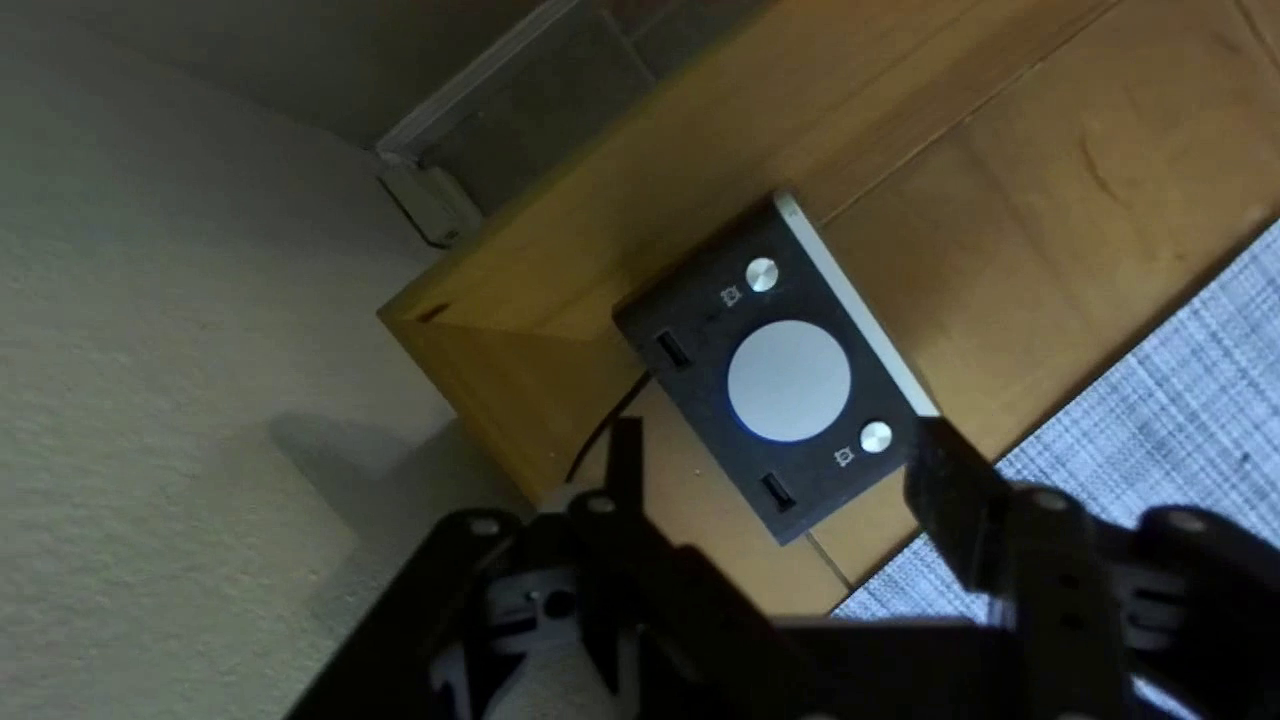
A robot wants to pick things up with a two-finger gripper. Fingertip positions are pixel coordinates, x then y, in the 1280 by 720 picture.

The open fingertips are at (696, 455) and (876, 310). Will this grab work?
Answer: Yes

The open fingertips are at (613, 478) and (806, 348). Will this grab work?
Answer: No

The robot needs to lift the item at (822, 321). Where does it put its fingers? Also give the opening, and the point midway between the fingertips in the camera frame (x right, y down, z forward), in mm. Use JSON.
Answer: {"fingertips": [[668, 437], [875, 290]], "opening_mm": 90, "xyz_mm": [45, 0, 263]}

